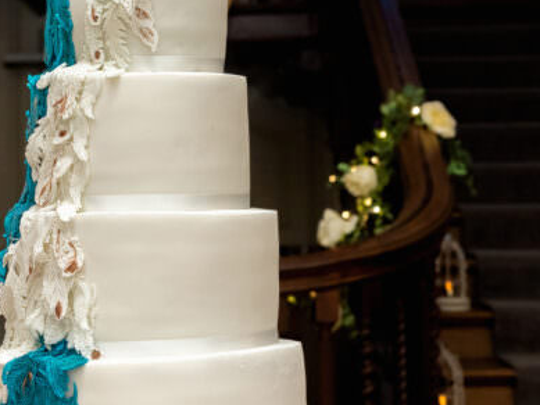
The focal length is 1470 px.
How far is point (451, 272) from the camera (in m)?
5.219
